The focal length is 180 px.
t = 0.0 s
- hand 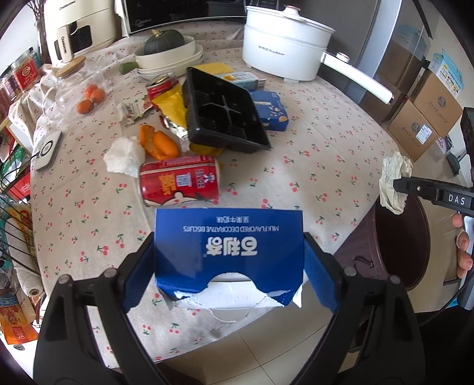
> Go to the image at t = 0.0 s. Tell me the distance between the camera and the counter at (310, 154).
Around 25.5 centimeters
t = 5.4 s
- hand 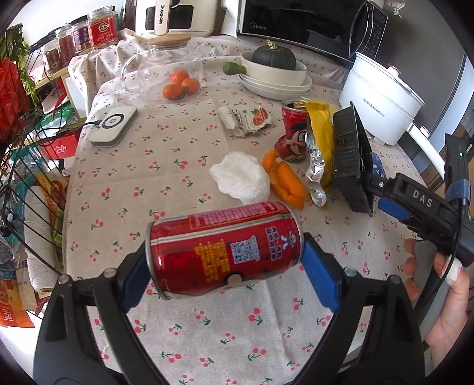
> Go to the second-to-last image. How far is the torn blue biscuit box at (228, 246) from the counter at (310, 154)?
Around 22.0 centimeters
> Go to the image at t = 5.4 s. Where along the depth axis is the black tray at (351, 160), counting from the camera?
Around 14.8 centimeters
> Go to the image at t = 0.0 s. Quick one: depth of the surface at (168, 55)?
Around 29.8 centimeters
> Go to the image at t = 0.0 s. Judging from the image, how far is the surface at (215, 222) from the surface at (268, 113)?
Around 22.0 centimeters
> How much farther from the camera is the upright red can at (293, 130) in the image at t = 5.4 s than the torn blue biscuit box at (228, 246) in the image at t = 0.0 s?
11.5 centimeters
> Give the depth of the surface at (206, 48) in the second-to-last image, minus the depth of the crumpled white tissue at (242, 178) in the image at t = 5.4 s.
25.7 centimeters
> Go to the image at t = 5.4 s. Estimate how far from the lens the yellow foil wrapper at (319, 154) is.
Around 18.6 centimeters
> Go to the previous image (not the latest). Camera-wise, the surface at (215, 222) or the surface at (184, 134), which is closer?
The surface at (215, 222)
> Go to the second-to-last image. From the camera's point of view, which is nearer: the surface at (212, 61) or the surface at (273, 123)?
The surface at (273, 123)
